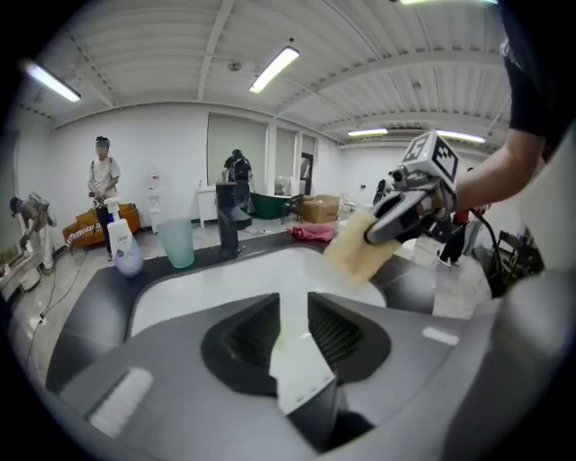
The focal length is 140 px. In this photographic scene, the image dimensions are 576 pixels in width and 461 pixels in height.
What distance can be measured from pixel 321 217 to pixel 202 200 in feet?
8.718

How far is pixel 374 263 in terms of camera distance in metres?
0.169

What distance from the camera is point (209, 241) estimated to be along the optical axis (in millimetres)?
2020

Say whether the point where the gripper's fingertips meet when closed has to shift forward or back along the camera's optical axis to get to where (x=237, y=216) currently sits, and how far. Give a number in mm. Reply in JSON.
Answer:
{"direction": "forward", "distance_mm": 129}

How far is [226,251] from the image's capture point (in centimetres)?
32.6

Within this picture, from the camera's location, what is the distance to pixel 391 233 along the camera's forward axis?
0.156 m

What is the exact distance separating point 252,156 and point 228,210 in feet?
12.016

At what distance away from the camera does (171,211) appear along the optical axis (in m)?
2.425

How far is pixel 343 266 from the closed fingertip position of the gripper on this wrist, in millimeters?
93

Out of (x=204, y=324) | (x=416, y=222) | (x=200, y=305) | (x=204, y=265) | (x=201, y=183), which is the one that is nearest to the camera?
(x=204, y=324)

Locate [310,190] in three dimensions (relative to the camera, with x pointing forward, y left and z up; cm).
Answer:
(484.0, -68.6, 134.9)

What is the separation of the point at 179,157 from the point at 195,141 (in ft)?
1.595

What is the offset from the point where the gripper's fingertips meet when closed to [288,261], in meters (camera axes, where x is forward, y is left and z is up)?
(0.266, 0.016, -0.043)

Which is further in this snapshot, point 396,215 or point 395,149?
point 395,149

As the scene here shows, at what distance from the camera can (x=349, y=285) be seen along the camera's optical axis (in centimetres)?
27.9

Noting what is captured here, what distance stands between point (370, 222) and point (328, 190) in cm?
512.4

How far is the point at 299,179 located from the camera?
4.320m

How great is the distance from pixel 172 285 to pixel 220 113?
381.8 cm

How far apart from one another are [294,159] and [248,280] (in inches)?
175.08

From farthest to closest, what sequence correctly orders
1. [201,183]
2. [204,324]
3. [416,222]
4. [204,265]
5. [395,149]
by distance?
[395,149] → [201,183] → [204,265] → [416,222] → [204,324]

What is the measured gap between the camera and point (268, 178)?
370.9cm

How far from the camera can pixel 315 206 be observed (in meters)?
3.131

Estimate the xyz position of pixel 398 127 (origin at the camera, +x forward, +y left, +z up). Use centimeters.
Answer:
(269.5, -299.7, 280.6)

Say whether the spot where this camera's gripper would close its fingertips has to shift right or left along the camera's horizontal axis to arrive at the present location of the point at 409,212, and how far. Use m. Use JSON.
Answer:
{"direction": "right", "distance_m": 0.145}

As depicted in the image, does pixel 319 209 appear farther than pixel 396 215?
Yes

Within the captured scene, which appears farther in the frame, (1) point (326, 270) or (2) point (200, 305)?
(1) point (326, 270)

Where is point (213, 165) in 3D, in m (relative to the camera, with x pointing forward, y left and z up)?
(2.795, 1.826, 1.467)
